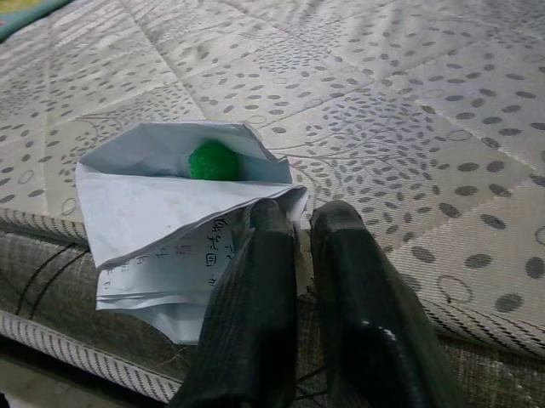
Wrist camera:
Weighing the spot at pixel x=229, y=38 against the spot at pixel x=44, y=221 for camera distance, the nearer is the spot at pixel x=44, y=221.
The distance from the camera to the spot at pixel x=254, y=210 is 10.1 centimetres.
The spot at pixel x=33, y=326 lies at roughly 20.5 centimetres from the camera.
